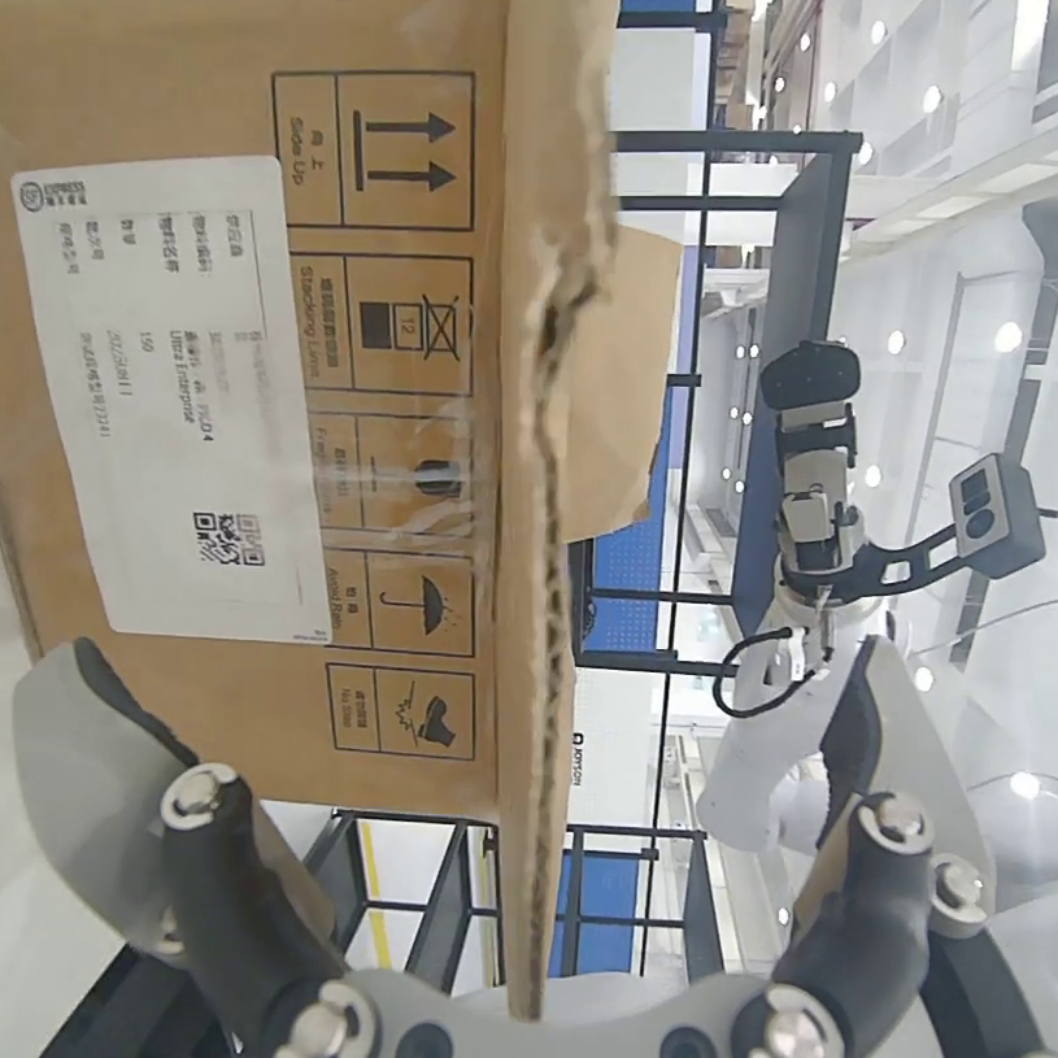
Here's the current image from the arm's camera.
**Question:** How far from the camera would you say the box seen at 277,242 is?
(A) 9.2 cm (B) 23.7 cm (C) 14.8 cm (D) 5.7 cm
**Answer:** C

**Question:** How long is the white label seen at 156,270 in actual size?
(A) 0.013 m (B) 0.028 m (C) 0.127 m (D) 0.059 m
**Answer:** C

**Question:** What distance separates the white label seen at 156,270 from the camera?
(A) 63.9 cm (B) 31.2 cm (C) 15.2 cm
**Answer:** C

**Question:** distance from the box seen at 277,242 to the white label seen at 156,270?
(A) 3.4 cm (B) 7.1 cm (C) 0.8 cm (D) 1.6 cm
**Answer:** A

